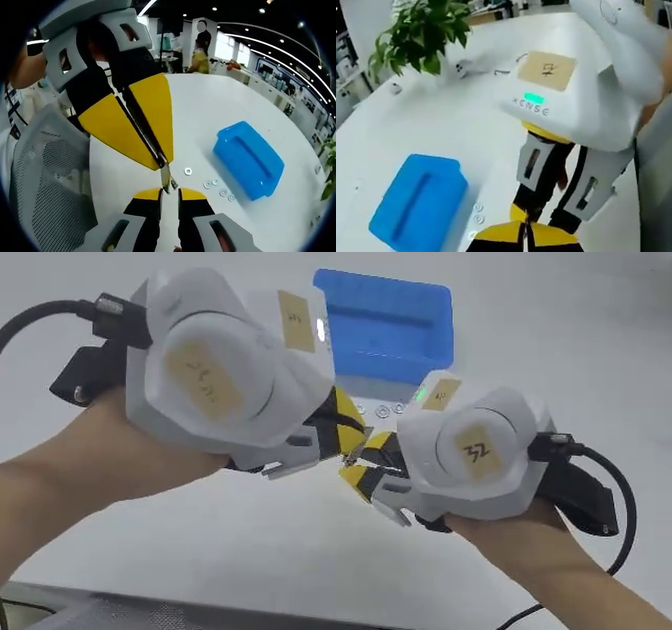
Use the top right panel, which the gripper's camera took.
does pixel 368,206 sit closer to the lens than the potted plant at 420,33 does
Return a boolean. true
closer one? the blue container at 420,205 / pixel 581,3 pixel 581,3
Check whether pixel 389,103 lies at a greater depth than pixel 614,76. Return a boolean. true
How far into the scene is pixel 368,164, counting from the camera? approximately 0.44 m
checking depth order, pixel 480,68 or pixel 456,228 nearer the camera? pixel 456,228
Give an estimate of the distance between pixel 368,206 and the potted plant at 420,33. approximately 0.46 m
